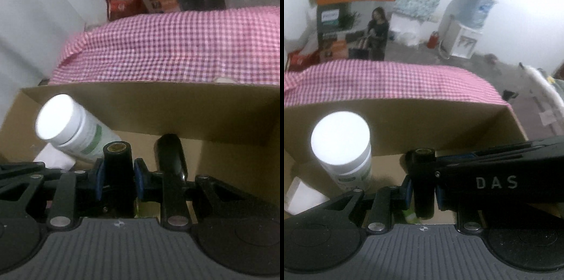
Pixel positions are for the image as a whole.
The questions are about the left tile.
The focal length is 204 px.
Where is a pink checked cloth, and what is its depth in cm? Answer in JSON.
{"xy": [175, 50], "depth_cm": 27.8}
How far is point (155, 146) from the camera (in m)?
0.226
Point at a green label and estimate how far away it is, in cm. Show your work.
Position in the image: (95, 141)
Endpoints: (85, 154), (101, 128)
Size in pixels = √((101 − 85)² + (154 − 128)²) = 31 px
Real size ≈ 3.4 cm
Distance from the camera = focal length × real size ÷ size in pixels = 204 × 3.4 ÷ 31 = 22.4 cm
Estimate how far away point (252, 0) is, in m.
0.767
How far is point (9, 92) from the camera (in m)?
1.034
